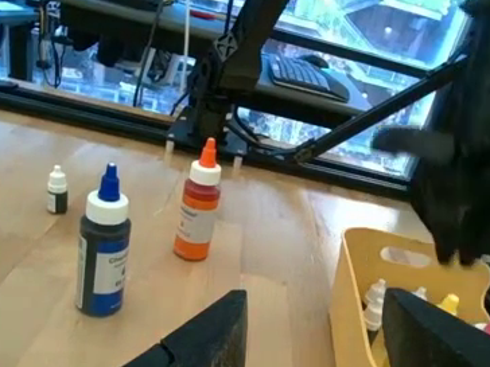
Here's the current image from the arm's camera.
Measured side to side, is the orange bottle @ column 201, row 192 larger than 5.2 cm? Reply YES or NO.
NO
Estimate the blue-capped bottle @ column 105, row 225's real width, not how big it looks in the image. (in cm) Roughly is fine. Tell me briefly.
Best guess: 3 cm.
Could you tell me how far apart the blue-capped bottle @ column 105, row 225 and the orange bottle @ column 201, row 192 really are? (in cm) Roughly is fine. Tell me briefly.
Around 12 cm, point to point.
